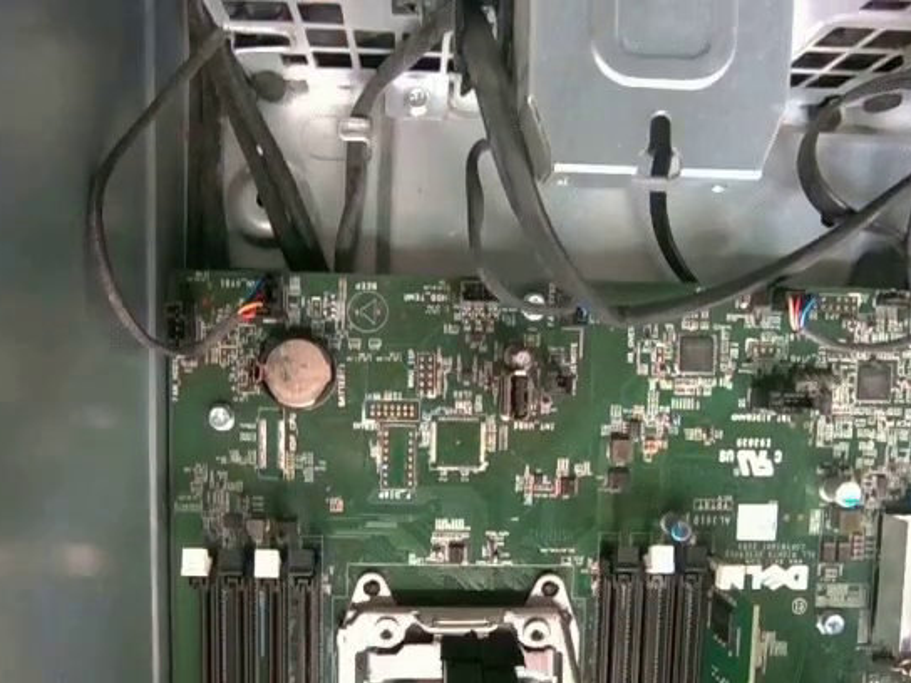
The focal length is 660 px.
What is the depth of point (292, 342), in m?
0.199
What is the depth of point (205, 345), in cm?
18.9
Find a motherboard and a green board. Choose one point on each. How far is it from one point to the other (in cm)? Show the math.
Motherboard: pixel (709, 511), depth ≈ 21.4 cm
Green board: pixel (416, 477), depth ≈ 21.0 cm
Gap in the image plane ≈ 9.6 cm
Depth gap = 21.4 - 21.0 = 0.4 cm
Distance = sqrt(gap in the image plane^2 + depth gap^2) = sqrt(9.6^2 + 0.4^2) = 9.6 cm
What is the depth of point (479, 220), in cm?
14.9
